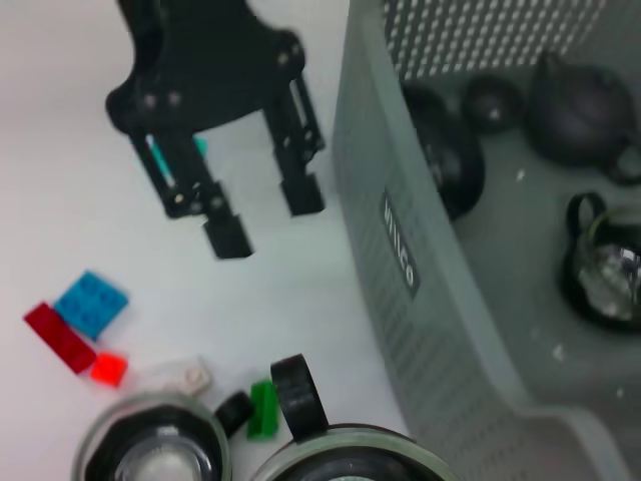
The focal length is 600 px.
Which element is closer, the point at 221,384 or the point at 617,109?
the point at 221,384

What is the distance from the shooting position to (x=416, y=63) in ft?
1.428

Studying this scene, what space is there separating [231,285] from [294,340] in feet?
0.181

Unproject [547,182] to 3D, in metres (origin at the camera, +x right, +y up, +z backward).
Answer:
(0.163, 0.045, -0.451)

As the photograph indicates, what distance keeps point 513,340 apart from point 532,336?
0.044 ft

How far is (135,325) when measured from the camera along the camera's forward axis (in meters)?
0.374

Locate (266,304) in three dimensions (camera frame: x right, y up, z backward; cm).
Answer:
(-3.8, -3.9, -39.0)

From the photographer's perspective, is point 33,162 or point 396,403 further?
point 33,162

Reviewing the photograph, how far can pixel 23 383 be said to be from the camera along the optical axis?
0.352 meters

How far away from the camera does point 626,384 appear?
382 mm

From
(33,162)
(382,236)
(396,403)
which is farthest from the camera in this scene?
(33,162)

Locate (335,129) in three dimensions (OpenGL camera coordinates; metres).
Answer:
(0.006, 0.075, -0.400)

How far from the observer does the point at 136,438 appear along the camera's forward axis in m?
0.327

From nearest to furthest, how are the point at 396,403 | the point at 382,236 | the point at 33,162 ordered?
the point at 382,236, the point at 396,403, the point at 33,162

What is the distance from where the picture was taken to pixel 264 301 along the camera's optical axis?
39.0 cm

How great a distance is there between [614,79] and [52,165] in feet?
1.308

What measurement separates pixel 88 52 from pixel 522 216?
13.78 inches

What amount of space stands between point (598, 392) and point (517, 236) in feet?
0.371

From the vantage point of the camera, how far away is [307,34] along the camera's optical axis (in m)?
0.506

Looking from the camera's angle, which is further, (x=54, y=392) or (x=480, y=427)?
(x=54, y=392)

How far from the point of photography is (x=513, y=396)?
21.0 cm

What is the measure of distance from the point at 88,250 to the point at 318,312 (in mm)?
154

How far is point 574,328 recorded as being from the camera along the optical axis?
39.7cm
